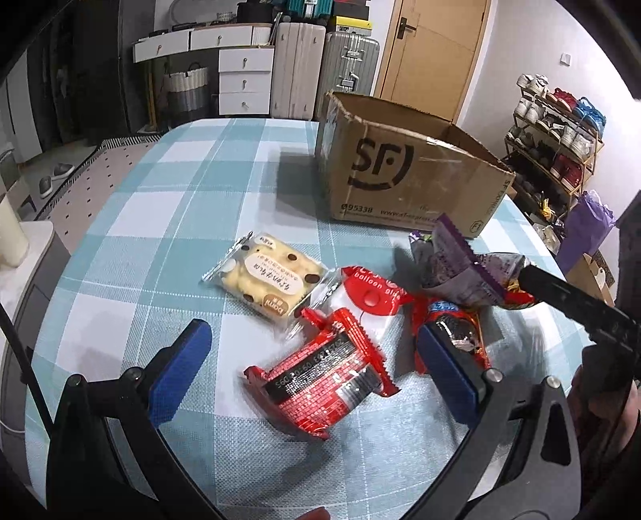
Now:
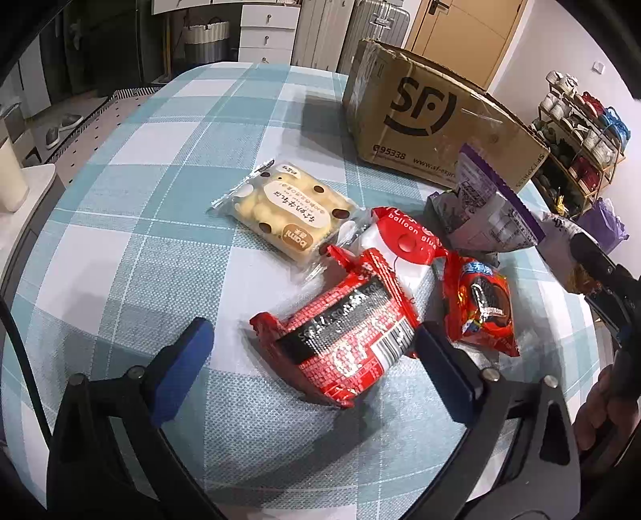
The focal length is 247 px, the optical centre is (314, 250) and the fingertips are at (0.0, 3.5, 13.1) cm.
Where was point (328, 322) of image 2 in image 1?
[301, 371]
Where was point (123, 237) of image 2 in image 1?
[130, 308]
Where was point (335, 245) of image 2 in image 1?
[308, 307]
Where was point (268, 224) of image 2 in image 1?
[250, 295]
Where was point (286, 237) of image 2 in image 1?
[266, 305]
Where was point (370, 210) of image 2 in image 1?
[340, 270]
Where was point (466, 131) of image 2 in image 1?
[426, 176]
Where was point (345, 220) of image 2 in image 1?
[316, 284]
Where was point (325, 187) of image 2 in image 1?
[298, 254]
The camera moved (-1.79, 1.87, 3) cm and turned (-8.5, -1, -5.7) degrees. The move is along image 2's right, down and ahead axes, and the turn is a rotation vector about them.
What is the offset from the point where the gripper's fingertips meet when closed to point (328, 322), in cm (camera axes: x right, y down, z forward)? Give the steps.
In image 1: (301, 371)
Lens distortion: too large to triangulate
Depth ~ 11.0 cm
Right of the camera = (x - centre x) * depth / focal length = (328 - 314) * 11.0 / 247 = 0.6 cm
Down from the camera = (y - centre y) * depth / focal length = (322 - 250) * 11.0 / 247 = 3.2 cm
Offset = (right, down, depth) - fingertips = (0.6, 3.2, 11.0) - (0.0, 3.5, 13.1) = (0.6, -0.3, -2.1) cm
Is that point where the fingertips would close? yes
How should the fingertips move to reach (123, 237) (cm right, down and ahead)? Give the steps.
In image 1: (130, 308)
Lens distortion: too large to triangulate
Depth ~ 15.0 cm
Right of the camera ~ -14.9 cm
Down from the camera ~ -1.0 cm
Offset = (right, down, depth) - fingertips = (-14.9, -1.0, 15.0) - (0.0, 3.5, 13.1) = (-14.9, -4.5, 1.9) cm
Is that point where the fingertips would close? no
